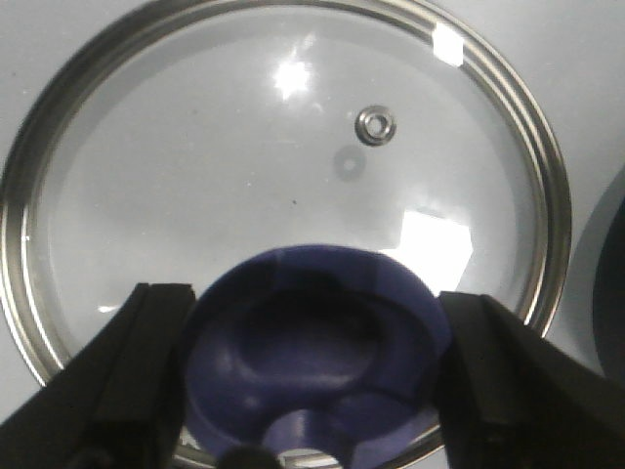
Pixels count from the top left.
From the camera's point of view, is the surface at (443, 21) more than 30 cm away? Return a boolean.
false
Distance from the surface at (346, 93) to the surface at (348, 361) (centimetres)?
8.2 cm
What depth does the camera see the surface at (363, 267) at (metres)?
0.087 m
